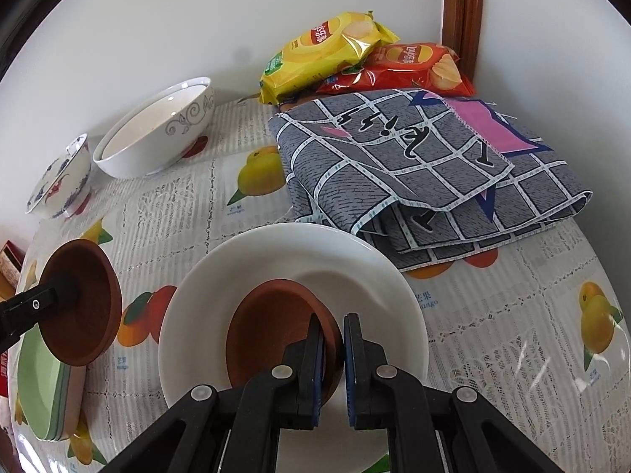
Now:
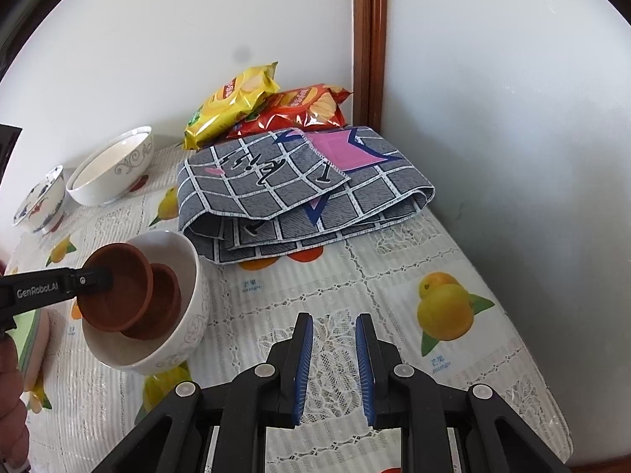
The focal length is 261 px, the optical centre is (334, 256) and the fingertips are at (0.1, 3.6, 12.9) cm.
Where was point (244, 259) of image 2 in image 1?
[419, 265]
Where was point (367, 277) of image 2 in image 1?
[543, 287]
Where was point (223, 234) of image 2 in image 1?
[383, 228]
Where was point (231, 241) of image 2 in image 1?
[402, 240]
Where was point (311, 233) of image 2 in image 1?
[491, 233]
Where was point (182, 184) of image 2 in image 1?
[301, 147]
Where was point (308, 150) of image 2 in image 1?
[454, 120]
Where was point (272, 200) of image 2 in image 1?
[439, 182]
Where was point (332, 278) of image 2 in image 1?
[514, 290]
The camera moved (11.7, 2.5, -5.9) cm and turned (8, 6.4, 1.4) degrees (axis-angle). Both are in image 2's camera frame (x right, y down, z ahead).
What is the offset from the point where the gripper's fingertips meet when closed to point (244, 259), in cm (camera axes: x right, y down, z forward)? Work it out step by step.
Match in image 1: (419, 265)
Lens distortion: small
Without the rotation = (419, 265) rotated by (-8, -6.4, -1.4) degrees = (389, 299)
Parallax in x = 389 − 244 = 145 px
Pixels from centre = 389 − 334 = 55 px
Depth = (focal length × move right − pixels from centre × move ahead) ÷ parallax = (261 × 11.7 − 55 × (-5.9)) ÷ 145 = (3053.7 − (-324.5)) ÷ 145 = 3378.2 ÷ 145 = 23.3 cm
Right of the camera ≈ -8.3 cm
Down from the camera ≈ 0.3 cm
From the fingertips = (right, down, depth) − fingertips = (-8.3, 0.3, 23.3) − (0.1, 3.6, 12.9) = (-8.4, -3.3, 10.4) cm
Between the fingers? no
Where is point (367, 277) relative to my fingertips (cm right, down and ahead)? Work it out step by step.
Match in image 1: (543, 287)
Lens distortion: too large to triangulate
Depth ≈ 22.7 cm
Right of the camera = (x − centre x) × depth ÷ focal length = (367 − 334) × 22.7 ÷ 261 = 2.9 cm
Down from the camera = (y − centre y) × depth ÷ focal length = (277 − 256) × 22.7 ÷ 261 = 1.8 cm
From the fingertips = (right, down, depth) − fingertips = (2.9, 1.8, 22.7) − (0.1, 3.6, 12.9) = (2.8, -1.8, 9.8) cm
Between the fingers? no
